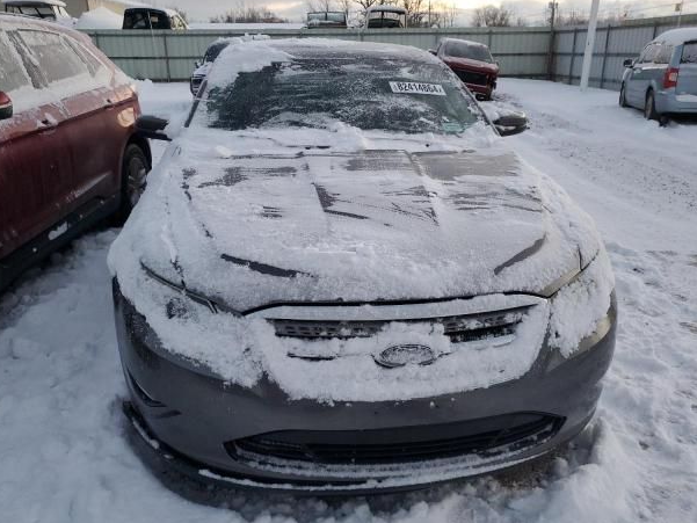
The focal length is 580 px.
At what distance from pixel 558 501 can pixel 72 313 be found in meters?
2.80

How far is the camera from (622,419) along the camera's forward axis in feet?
8.29

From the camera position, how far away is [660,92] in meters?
10.5

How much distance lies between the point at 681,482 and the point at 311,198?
179cm

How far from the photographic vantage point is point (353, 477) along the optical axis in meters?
1.79

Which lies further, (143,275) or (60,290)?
(60,290)

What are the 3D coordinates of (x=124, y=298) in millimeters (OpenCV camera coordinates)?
(-785, 130, 2058)

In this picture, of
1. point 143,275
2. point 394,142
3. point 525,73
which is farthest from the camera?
point 525,73

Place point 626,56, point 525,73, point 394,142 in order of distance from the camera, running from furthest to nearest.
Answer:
point 525,73, point 626,56, point 394,142

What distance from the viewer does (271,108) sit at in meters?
3.36

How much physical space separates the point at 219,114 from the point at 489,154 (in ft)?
5.03

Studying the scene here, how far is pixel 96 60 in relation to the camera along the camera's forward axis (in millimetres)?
4902

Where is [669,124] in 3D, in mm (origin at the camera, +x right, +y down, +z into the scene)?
(5886, -2506, 10648)

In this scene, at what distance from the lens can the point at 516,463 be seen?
1.92 metres

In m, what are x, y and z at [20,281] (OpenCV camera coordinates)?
(-2.23, 0.13, 4.00)

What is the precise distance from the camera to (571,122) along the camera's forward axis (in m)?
12.2

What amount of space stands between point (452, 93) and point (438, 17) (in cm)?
5447

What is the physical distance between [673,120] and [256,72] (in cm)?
998

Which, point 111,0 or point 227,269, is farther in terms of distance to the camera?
point 111,0

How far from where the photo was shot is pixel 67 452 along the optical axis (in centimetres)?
227

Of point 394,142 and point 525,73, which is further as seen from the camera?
point 525,73

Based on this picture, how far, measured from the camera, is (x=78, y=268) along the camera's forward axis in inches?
163

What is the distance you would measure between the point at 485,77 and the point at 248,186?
14.4 meters
